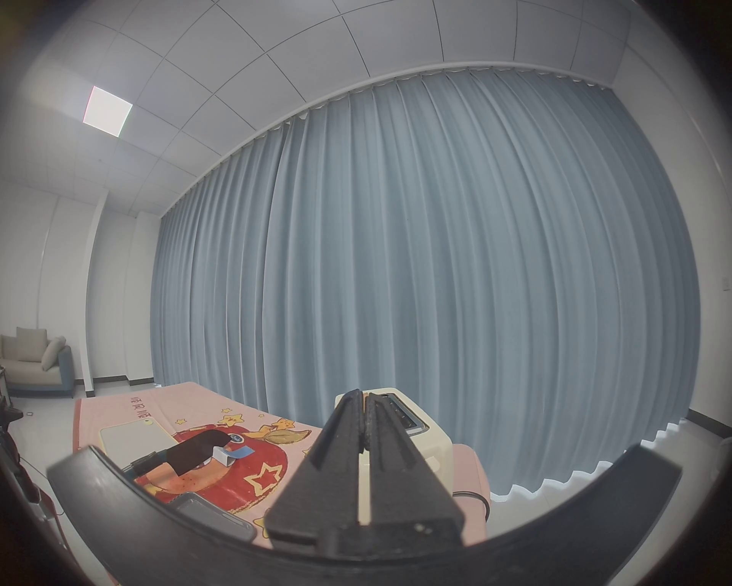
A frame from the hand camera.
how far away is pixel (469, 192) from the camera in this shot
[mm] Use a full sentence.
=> Pixel (469, 192) appears at a camera distance of 851 millimetres.
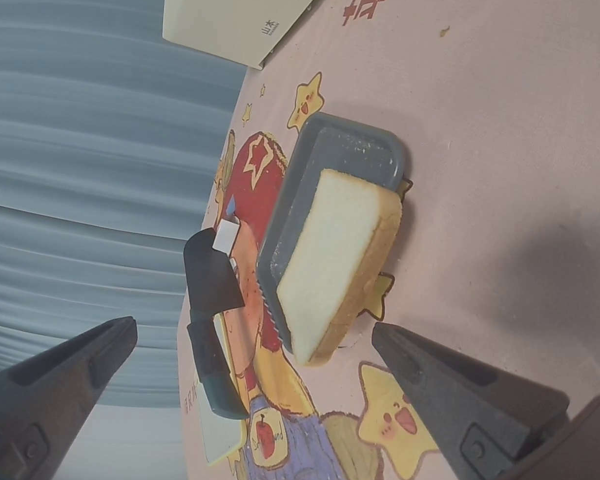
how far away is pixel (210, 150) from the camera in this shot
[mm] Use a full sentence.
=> Pixel (210, 150) appears at a camera distance of 942 millimetres.
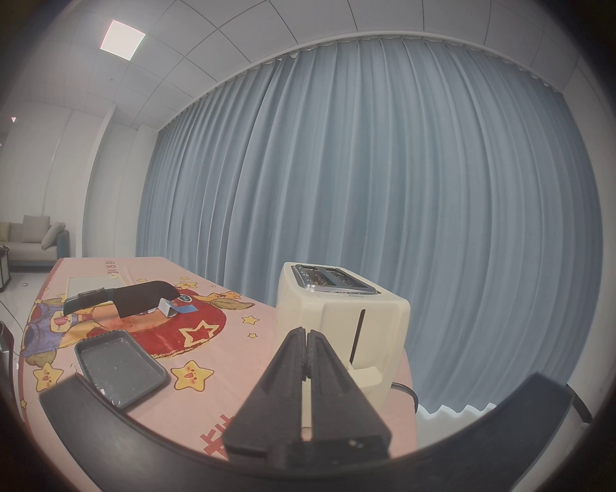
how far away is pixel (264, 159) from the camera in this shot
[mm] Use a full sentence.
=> Pixel (264, 159) appears at a camera distance of 1114 millimetres.
